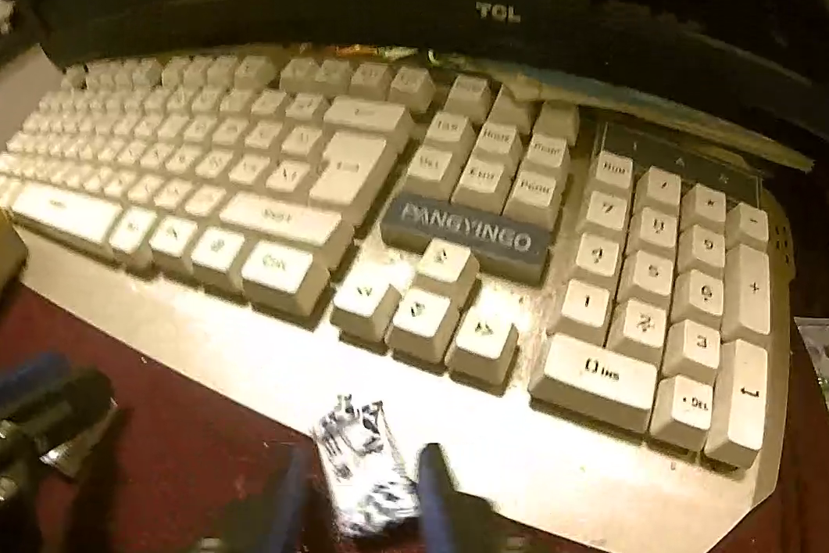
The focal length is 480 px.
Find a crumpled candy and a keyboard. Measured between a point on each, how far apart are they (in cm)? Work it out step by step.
Crumpled candy: at (363, 471), depth ≈ 11.3 cm
Keyboard: at (285, 213), depth ≈ 16.4 cm
Difference in the image plane ≈ 8.0 cm
Depth difference = 16.4 - 11.3 = 5.1 cm
Straight-line distance = √(difference in the image plane² + depth difference²) = √(8.0² + 5.1²) = 9.5 cm
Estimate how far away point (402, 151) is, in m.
0.177
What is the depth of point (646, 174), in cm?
14.2
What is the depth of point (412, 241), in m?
0.159
